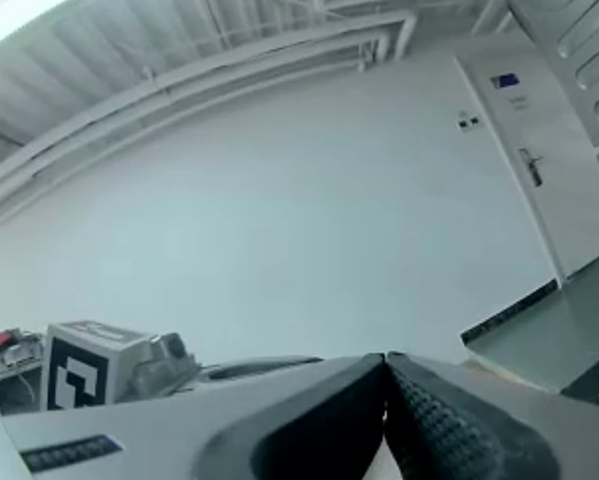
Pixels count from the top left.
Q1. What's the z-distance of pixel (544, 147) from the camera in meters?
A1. 1.83

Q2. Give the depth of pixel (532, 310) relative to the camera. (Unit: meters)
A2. 1.73

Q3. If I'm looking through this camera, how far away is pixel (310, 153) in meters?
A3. 2.06

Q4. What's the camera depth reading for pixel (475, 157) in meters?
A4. 1.91

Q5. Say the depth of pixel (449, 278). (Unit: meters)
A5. 1.89

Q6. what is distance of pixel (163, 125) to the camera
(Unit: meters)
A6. 2.12

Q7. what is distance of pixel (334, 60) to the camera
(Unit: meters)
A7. 1.98

